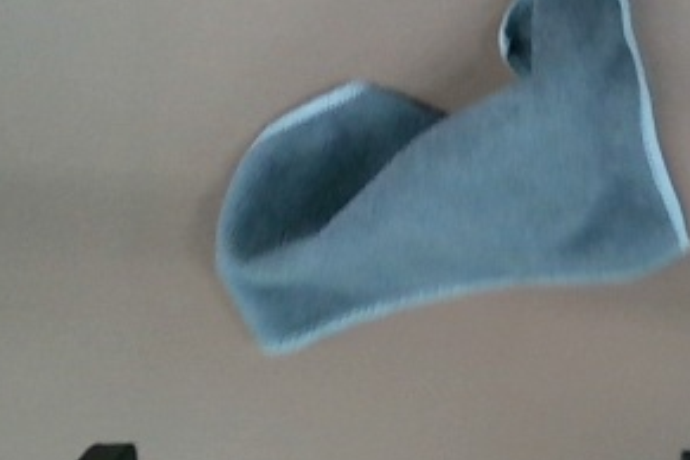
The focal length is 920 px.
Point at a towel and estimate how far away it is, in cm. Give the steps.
Position in the image: (373, 202)
Endpoints: (222, 210), (649, 100)
Size in the image = sqrt((649 - 222)**2 + (210 - 100)**2) = 441 px
Actual size ~ 18.7 cm
Depth = focal length * actual size / size in the image = 920 * 18.7 / 441 = 39.0 cm
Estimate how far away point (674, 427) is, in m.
0.439
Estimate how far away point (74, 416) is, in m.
0.439
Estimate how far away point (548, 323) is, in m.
0.426
